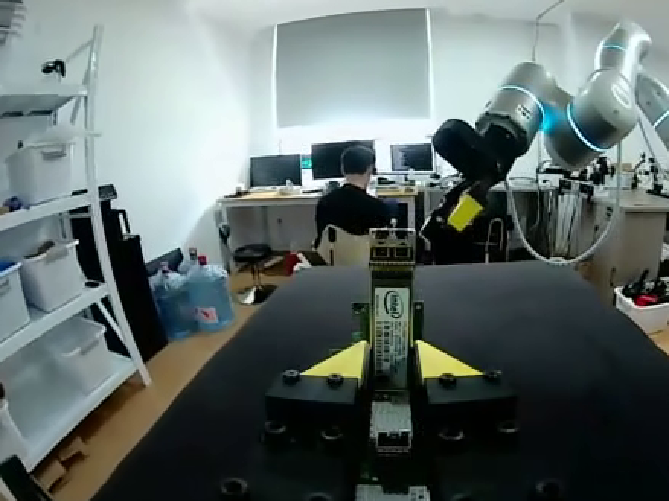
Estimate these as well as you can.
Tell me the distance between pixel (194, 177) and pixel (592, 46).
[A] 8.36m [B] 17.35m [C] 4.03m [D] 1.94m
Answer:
C
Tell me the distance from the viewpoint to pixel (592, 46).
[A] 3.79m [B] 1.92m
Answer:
B
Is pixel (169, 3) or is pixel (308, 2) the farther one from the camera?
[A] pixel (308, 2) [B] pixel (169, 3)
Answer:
A
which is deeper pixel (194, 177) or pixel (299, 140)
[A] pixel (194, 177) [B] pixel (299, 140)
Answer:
B
